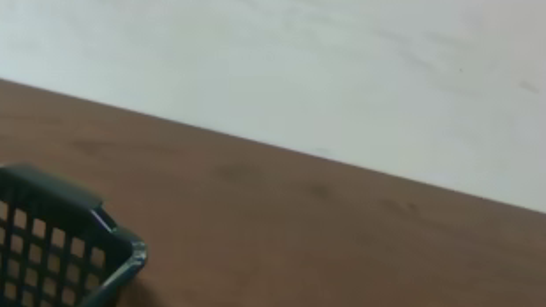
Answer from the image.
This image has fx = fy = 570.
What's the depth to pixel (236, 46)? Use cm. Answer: ~57.1 centimeters
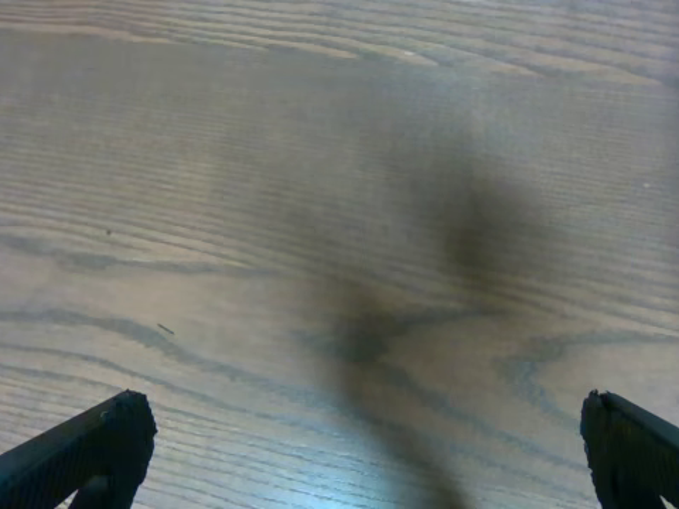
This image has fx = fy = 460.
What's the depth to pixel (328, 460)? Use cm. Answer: ~25.8 centimeters
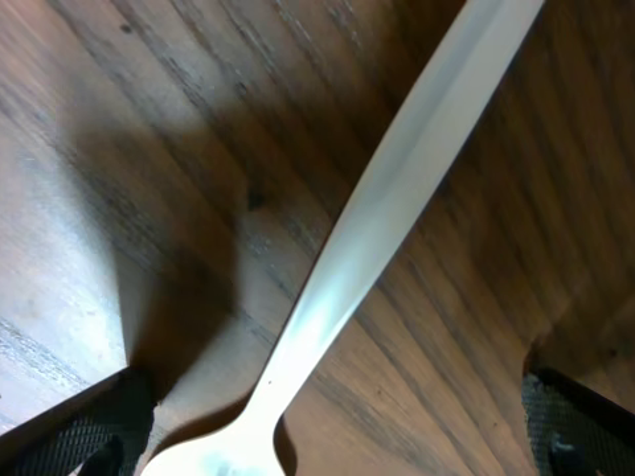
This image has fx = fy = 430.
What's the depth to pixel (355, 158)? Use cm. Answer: ~7.2 centimeters
